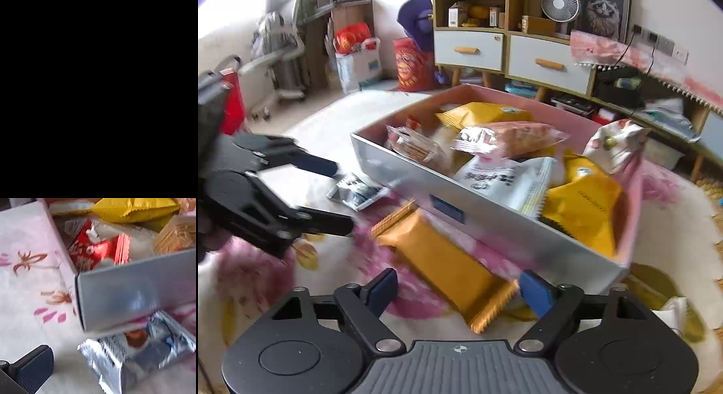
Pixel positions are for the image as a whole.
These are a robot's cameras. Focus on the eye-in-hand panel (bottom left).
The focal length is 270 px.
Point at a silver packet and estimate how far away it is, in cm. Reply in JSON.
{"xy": [139, 354], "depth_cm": 14.2}
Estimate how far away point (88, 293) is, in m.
0.145
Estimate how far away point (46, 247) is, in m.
0.246
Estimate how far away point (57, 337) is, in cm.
16.7
